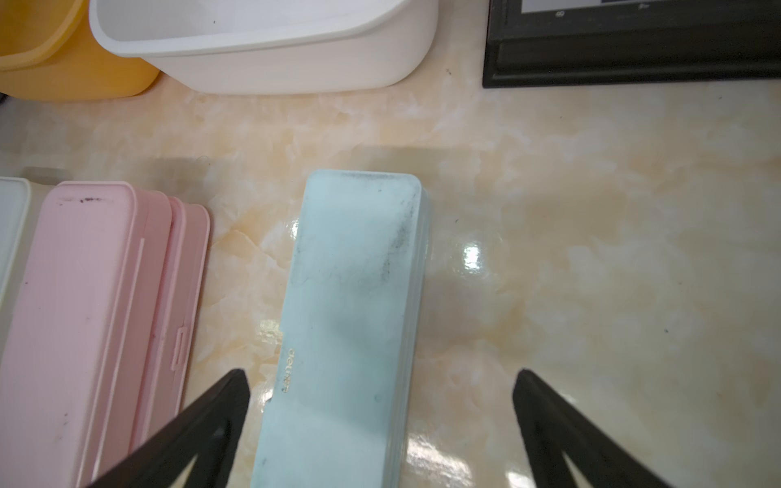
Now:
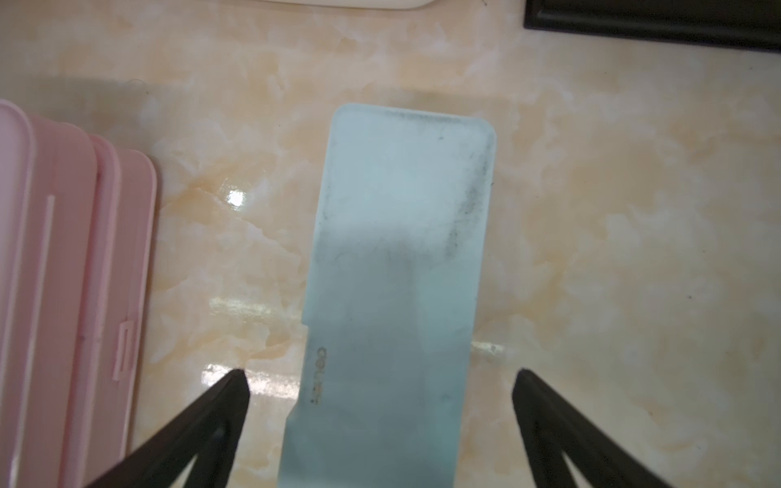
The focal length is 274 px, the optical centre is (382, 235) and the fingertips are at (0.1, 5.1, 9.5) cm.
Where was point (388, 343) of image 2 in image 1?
[337, 348]
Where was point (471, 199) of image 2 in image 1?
[401, 236]
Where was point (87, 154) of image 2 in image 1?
[166, 210]
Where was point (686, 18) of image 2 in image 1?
[635, 62]
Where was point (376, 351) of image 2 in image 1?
[328, 355]
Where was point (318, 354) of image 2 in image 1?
[289, 354]
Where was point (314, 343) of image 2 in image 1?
[286, 346]
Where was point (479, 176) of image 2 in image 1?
[407, 218]
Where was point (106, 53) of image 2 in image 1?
[188, 140]
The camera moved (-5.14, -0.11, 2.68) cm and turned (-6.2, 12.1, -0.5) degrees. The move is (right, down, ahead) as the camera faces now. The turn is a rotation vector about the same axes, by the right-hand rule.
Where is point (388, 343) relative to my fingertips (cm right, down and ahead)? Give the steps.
Match in image 1: (337, 348)
Lens distortion: small
Without the rotation = (337, 348) rotated by (6.2, -12.1, 0.5) degrees = (277, 319)
Shift in x = 277 - 388 = -111 px
Pixels from centre = 277 - 382 = -105 px
Depth = (focal length × move right - pixels from centre × move ahead) / shift = (274 × (-5.14) - (-105) × 2.68) / (-111) = (-1408.36 - (-281.4)) / (-111) = -1126.96 / (-111) = 10.2 cm
Right of the camera ≈ 0.2 cm
Down from the camera ≈ 3.8 cm
From the fingertips = (right, down, depth) - fingertips = (0.2, 3.8, 10.2) - (0.1, 5.1, 9.5) = (0.1, -1.3, 0.7) cm
If I closed now, would that point be between the fingertips? maybe
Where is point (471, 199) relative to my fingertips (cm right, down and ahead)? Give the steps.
Match in image 1: (401, 236)
Lens distortion: small
Without the rotation = (401, 236) rotated by (6.2, -12.1, 0.5) degrees = (343, 206)
Shift in x = 343 - 471 = -128 px
Pixels from centre = 343 - 382 = -39 px
Depth = (focal length × move right - pixels from centre × move ahead) / shift = (274 × (-5.14) - (-39) × 2.68) / (-128) = (-1408.36 - (-104.52)) / (-128) = -1303.84 / (-128) = 10.2 cm
Right of the camera = (x - centre x) × depth / focal length = (471 - 382) × 10.2 / 274 = 3.3 cm
Down from the camera = (y - centre y) × depth / focal length = (199 - 235) × 10.2 / 274 = -1.3 cm
From the fingertips = (right, down, depth) - fingertips = (3.3, -1.3, 10.2) - (0.1, 5.1, 9.5) = (3.2, -6.4, 0.7) cm
If I closed now, would that point be between the fingertips? no
